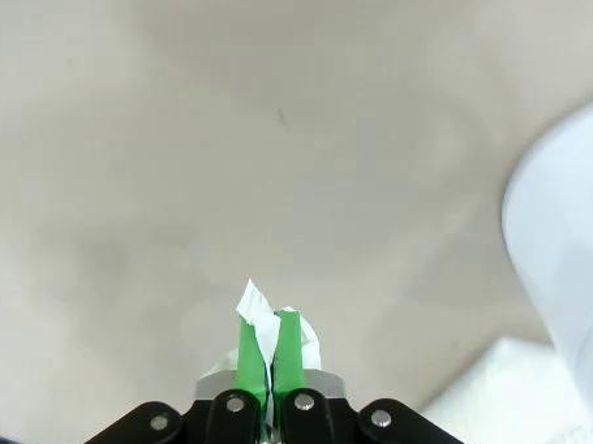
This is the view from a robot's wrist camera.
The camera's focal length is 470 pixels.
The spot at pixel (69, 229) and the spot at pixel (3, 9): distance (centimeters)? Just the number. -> 11
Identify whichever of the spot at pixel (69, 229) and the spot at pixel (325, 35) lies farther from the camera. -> spot at pixel (69, 229)
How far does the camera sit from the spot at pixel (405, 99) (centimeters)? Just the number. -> 18
